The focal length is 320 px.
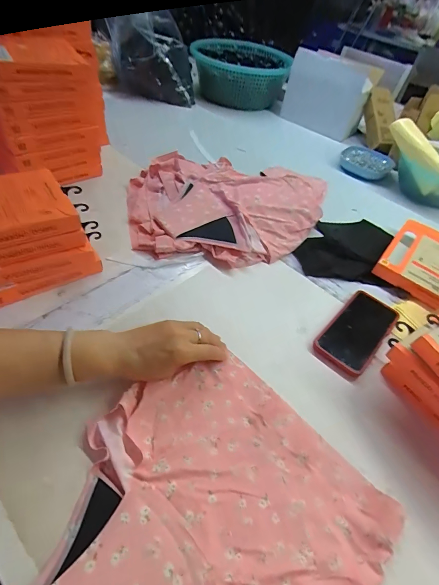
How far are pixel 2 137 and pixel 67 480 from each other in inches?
24.30

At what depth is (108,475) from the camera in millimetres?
345

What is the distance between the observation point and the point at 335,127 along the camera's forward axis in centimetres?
137.6

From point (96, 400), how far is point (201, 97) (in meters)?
1.150

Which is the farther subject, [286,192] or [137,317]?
[286,192]

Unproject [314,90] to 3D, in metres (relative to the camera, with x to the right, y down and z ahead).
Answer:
(0.351, -0.747, 1.189)

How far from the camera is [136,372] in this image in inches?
15.40

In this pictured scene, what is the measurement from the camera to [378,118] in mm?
981

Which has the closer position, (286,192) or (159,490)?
(159,490)

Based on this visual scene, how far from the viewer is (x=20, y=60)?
0.505 m

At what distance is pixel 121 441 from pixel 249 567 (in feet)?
0.584

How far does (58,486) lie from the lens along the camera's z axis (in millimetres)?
330

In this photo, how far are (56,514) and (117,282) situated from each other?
31.7cm

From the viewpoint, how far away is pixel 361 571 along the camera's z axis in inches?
12.35

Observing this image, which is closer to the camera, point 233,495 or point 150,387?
point 233,495

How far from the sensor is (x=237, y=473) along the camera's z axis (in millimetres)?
361

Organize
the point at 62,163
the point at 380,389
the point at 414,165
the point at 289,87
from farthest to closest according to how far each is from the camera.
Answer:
the point at 289,87
the point at 414,165
the point at 62,163
the point at 380,389

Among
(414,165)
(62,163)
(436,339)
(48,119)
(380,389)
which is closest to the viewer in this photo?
(436,339)

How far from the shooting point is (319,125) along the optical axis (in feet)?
4.404

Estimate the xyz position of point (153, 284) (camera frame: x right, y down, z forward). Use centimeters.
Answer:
(-10.9, -1.4, 53.2)

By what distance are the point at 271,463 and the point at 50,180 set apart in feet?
1.615

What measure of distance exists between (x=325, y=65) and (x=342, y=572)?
135.4cm

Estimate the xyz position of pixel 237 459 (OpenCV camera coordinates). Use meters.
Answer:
(0.021, 0.193, 0.371)
